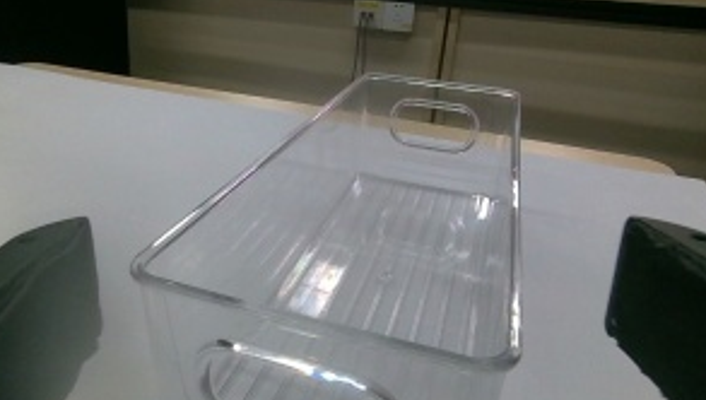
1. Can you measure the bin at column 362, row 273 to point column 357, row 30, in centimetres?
136.9
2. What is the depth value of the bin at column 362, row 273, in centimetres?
27.2
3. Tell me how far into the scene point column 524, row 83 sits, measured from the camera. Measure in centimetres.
151.1
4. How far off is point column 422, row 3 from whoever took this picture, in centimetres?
142.5
